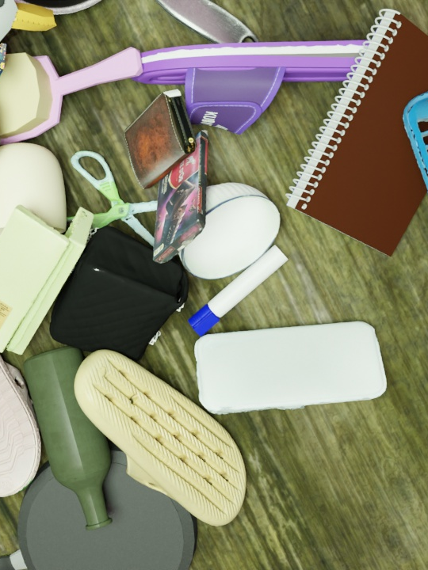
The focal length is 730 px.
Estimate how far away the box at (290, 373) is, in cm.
82.1
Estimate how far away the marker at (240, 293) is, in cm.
84.2
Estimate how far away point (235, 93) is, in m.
0.735
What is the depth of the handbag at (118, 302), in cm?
81.4
